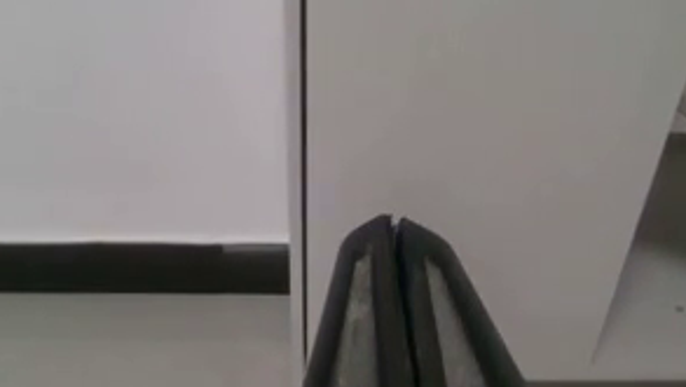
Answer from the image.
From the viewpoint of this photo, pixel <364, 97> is 49.7cm away.
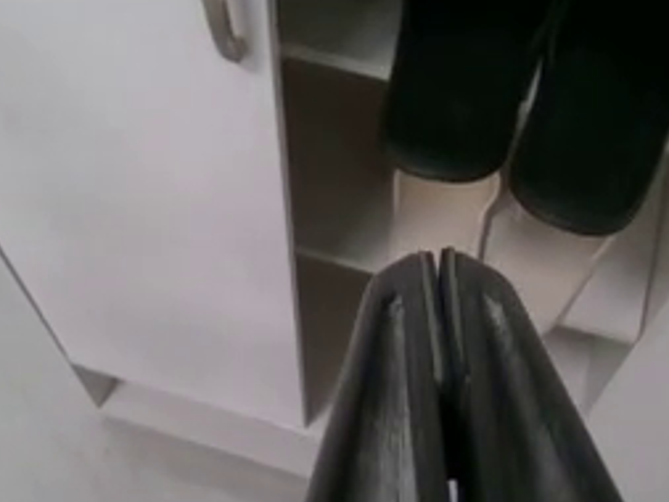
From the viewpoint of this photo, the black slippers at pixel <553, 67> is 49.5cm away.
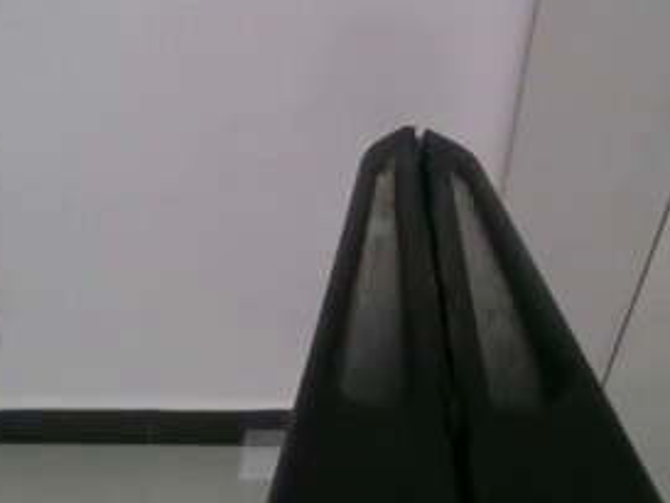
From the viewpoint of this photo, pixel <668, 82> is 37.6cm away.
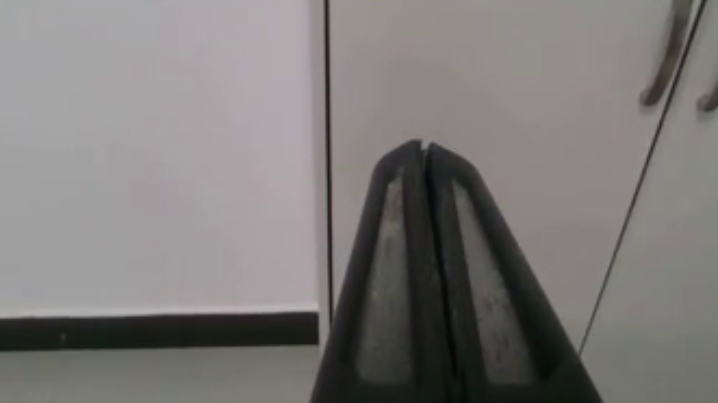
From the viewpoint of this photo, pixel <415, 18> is 45.3cm away.
